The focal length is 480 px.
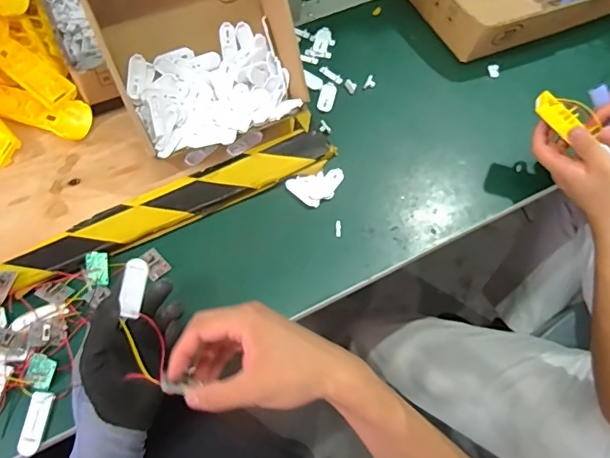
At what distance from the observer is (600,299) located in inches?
22.42

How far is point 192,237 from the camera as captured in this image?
55.0cm

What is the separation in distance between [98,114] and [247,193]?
0.216 meters

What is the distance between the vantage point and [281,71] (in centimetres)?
60.5

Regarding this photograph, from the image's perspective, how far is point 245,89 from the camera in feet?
1.950

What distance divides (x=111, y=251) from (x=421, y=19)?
1.892ft

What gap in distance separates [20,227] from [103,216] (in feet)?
0.298

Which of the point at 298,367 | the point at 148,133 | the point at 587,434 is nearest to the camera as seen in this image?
the point at 298,367

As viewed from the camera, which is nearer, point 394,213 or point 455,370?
point 394,213

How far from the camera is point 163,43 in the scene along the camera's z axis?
573 millimetres

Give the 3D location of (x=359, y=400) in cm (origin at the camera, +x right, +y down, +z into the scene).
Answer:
(4.2, 13.3, 37.0)

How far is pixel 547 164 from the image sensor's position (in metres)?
0.590

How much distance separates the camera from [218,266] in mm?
540

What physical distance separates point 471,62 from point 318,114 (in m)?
0.252

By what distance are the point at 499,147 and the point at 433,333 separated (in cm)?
29.5

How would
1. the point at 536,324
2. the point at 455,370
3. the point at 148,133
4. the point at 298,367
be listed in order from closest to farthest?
1. the point at 298,367
2. the point at 148,133
3. the point at 455,370
4. the point at 536,324

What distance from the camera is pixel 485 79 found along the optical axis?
71.1cm

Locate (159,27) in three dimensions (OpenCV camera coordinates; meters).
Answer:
(-0.171, -0.238, 0.562)

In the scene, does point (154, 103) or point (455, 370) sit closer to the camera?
point (154, 103)

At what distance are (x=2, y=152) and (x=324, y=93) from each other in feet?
1.361

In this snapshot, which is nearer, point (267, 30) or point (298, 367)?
point (298, 367)

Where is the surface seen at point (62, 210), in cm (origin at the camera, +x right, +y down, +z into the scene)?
(-28.1, -2.2, 54.0)

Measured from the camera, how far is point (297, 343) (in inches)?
14.43
